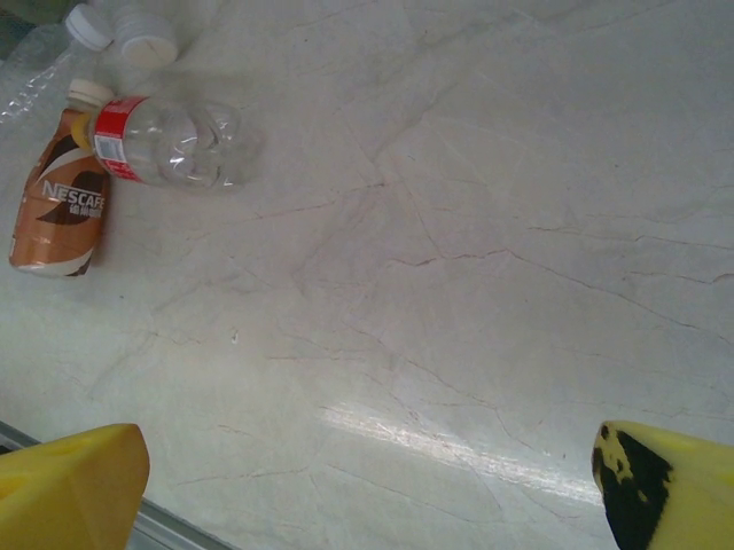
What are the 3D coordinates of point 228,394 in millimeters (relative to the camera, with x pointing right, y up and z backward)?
(-101, -90, -340)

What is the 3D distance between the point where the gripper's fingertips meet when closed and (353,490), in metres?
0.224

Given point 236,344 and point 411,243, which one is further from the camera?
point 236,344

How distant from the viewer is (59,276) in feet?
1.226

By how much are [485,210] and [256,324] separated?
7.03 inches

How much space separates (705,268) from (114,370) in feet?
1.447

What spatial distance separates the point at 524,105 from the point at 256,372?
244 mm

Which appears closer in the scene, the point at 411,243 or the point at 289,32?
the point at 411,243

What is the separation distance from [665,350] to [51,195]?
1.392 feet

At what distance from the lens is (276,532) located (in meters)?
0.324

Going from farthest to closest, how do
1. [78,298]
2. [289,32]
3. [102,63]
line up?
[78,298] > [102,63] > [289,32]

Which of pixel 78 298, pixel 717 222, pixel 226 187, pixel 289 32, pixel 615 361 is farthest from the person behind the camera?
pixel 78 298

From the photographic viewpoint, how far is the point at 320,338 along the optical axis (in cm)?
29.8

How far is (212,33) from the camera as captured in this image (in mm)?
332

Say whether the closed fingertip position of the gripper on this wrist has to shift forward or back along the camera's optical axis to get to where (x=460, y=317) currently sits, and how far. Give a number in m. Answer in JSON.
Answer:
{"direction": "forward", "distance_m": 0.160}

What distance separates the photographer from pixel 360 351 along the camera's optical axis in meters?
0.284

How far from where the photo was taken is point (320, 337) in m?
0.298

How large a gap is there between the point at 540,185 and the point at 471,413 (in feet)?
0.422

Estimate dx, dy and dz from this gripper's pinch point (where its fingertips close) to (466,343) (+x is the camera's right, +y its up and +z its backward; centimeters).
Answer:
(5.7, -0.2, -15.9)

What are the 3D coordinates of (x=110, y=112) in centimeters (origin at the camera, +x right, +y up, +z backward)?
(-16.8, 11.0, -29.9)

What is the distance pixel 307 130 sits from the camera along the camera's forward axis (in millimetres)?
296

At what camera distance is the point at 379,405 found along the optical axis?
27.9 centimetres

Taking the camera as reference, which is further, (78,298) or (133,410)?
(78,298)

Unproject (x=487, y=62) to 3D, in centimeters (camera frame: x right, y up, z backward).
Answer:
(6.7, 11.4, -23.9)

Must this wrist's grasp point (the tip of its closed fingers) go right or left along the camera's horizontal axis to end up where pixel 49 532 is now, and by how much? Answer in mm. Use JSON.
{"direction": "left", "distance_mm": 48}

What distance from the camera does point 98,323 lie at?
41.5 cm

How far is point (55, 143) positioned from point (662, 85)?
414mm
